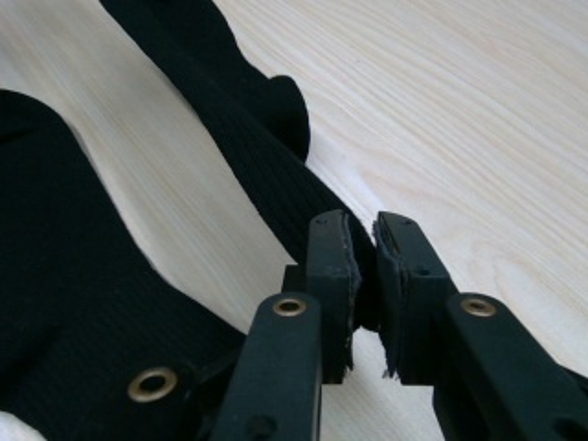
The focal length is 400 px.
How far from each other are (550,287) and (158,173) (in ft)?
0.725

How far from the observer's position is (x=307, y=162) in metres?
0.238

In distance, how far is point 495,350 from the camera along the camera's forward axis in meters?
0.058

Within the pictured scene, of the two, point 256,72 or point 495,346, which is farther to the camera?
point 256,72

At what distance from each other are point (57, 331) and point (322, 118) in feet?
0.602

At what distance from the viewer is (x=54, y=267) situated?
0.633 feet

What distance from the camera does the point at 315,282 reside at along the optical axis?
0.077 metres

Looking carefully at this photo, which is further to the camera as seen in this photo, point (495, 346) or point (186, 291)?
point (186, 291)

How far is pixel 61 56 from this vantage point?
281 mm

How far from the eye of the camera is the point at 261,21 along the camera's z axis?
314 mm

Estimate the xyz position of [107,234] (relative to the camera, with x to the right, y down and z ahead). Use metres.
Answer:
(-0.092, 0.007, 0.205)

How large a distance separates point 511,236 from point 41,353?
23.5cm

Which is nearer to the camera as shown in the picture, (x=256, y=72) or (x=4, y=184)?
(x=4, y=184)

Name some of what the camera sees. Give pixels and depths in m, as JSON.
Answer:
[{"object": "flat sock", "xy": [30, 267], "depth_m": 0.193}]

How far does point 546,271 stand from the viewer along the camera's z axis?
20.5 cm

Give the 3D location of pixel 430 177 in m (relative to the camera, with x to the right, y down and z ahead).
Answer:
(0.083, -0.026, 0.236)

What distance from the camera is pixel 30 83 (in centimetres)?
26.5

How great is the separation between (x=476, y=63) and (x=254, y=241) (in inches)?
9.01
